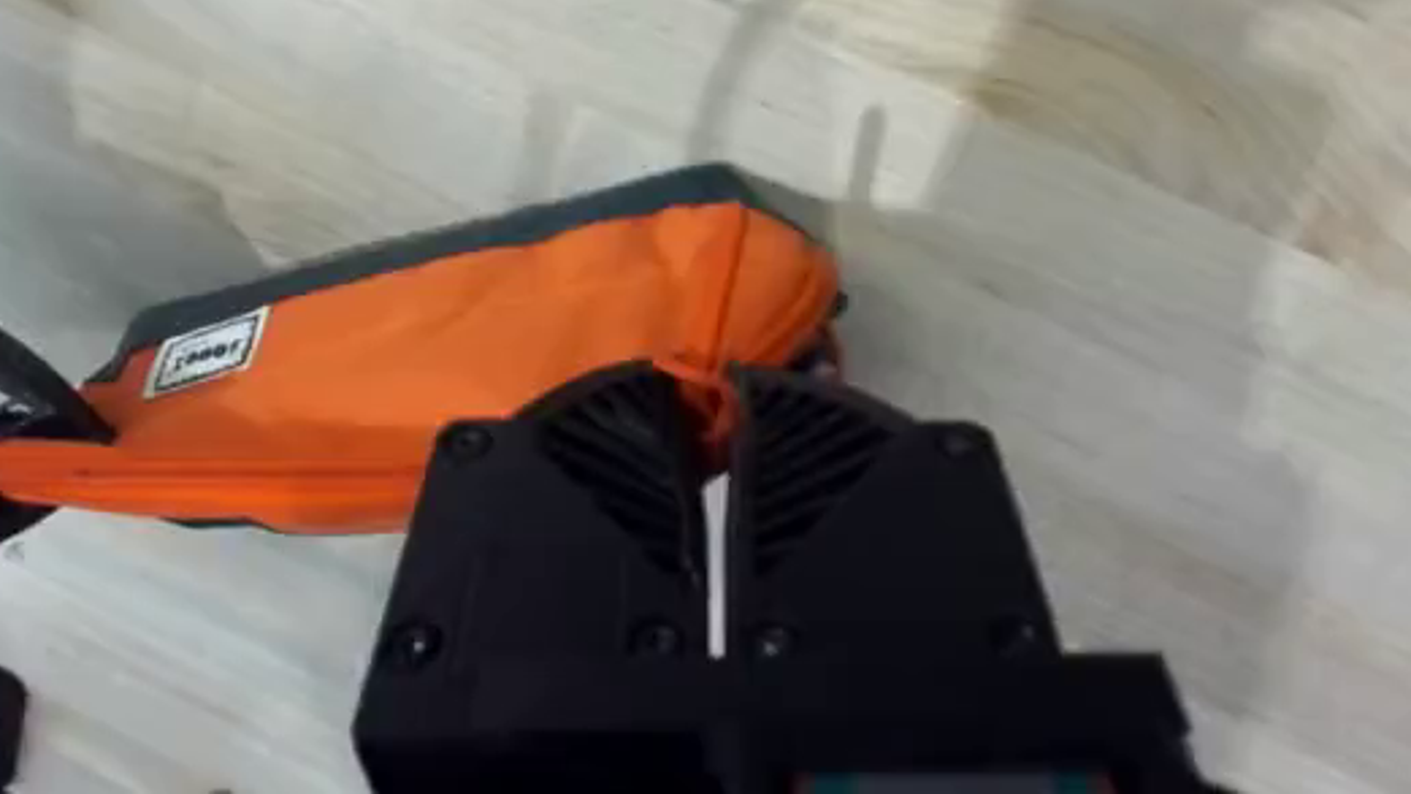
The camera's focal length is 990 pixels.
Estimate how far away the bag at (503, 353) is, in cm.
24.9
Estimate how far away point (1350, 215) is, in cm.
25.8
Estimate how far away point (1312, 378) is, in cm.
27.2
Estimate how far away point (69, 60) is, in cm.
32.8
